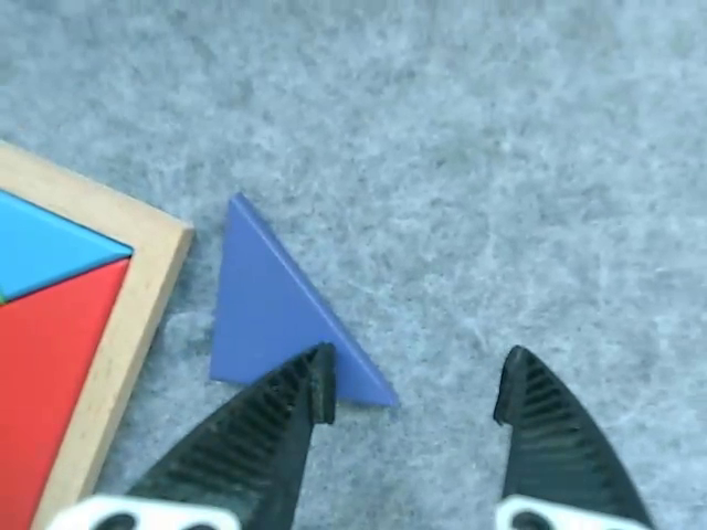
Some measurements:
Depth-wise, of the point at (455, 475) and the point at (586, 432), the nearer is the point at (586, 432).
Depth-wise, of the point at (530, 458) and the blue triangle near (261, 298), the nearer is the point at (530, 458).
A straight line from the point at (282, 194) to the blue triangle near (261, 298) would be 27mm long.
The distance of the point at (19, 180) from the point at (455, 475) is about 134mm.
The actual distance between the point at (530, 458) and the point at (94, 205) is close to 111mm.
